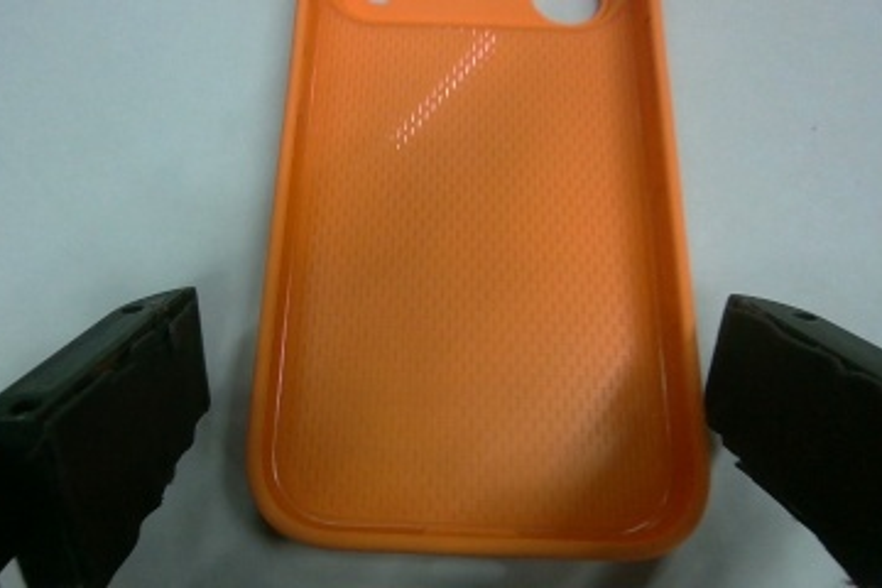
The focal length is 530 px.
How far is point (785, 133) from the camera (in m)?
0.114
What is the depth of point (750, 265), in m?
0.106
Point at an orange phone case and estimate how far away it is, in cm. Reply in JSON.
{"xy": [476, 410], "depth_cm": 9.6}
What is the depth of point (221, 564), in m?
0.091
